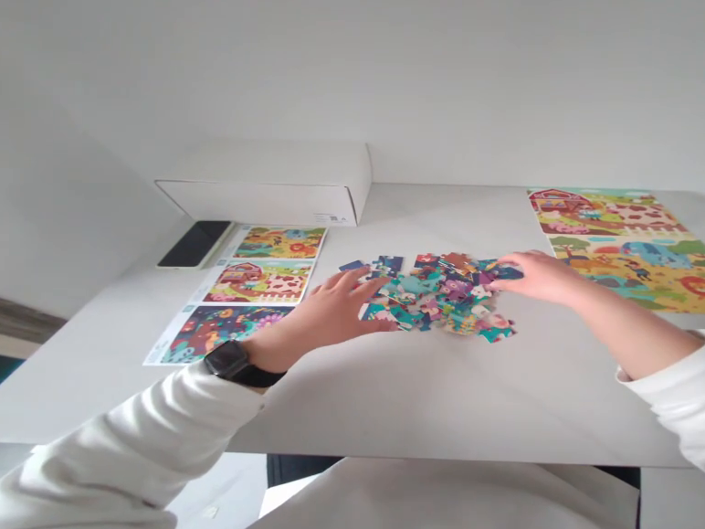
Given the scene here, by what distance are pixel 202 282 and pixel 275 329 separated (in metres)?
0.301

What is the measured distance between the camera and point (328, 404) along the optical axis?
0.389 metres

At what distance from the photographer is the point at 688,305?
36.6 cm

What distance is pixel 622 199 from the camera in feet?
1.943

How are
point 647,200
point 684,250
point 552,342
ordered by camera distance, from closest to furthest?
point 552,342 < point 684,250 < point 647,200

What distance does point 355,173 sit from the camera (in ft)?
2.215

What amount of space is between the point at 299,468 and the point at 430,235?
0.559 m

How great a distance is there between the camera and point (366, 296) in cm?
39.7

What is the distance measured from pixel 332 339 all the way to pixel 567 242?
0.513m

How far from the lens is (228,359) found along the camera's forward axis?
318 mm

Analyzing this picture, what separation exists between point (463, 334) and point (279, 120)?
0.773 metres

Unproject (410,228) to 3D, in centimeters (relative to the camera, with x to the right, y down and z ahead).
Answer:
(12.3, -10.1, 60.4)

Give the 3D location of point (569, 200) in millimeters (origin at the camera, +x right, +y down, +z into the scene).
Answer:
(523, -209, 611)

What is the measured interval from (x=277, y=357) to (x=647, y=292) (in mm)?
585

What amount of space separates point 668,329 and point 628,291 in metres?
0.212

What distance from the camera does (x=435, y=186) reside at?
718mm

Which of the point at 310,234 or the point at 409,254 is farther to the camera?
the point at 310,234

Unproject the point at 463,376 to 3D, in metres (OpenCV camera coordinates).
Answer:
(0.152, 0.206, 0.369)

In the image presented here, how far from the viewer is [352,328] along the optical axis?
0.374 m

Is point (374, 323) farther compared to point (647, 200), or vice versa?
point (647, 200)

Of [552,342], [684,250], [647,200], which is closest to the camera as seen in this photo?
[552,342]

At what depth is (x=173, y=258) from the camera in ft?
2.028
